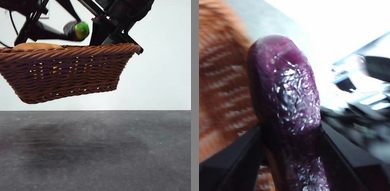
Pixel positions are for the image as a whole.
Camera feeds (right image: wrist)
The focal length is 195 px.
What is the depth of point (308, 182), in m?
0.116
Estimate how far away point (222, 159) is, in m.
0.083
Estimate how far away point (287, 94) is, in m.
0.111
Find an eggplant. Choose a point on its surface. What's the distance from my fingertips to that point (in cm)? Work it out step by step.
Where the fingertips would meet: pixel (291, 127), depth ≈ 13.3 cm
Eggplant: pixel (286, 114), depth ≈ 11.1 cm
Forward = object depth - fingertip depth = 11.1 - 13.3 = -2.2 cm
Right of the fingertips ≈ -0.3 cm
Down from the fingertips ≈ -1.2 cm
Straight-line distance = √(forward² + right² + down²) = √((-2.2)² + (-0.3)² + (-1.2)²) = 2.5 cm
